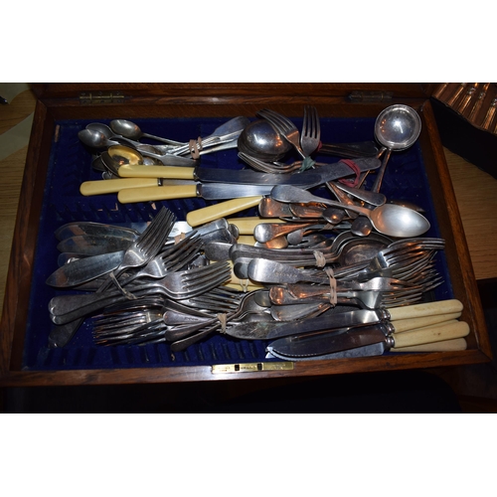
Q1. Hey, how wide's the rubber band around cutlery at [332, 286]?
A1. 0.006 m

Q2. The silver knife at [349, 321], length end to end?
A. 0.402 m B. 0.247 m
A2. B

